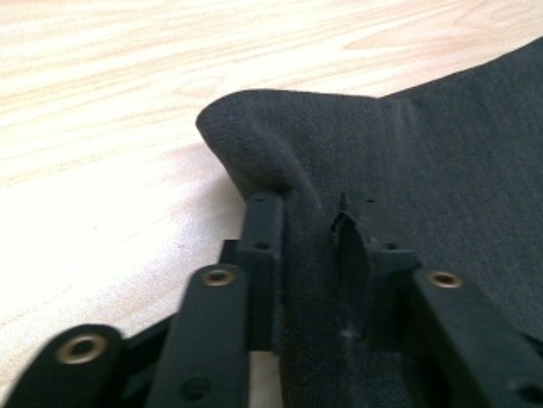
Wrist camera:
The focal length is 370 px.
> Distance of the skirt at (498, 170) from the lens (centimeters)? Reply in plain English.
The skirt at (498, 170) is at a depth of 13.9 centimeters.
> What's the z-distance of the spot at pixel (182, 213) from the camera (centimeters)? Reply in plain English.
Measured from the camera, the spot at pixel (182, 213) is 13.1 centimeters away.
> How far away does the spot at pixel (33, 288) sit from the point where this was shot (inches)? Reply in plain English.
From the viewpoint of this photo, the spot at pixel (33, 288) is 4.5 inches away.
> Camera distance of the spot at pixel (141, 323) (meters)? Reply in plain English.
From the viewpoint of this photo, the spot at pixel (141, 323) is 0.113 meters away.
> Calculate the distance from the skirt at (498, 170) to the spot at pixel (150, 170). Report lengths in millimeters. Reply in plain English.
The spot at pixel (150, 170) lies at a distance from the skirt at (498, 170) of about 132 millimeters.
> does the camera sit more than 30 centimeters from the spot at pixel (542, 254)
no
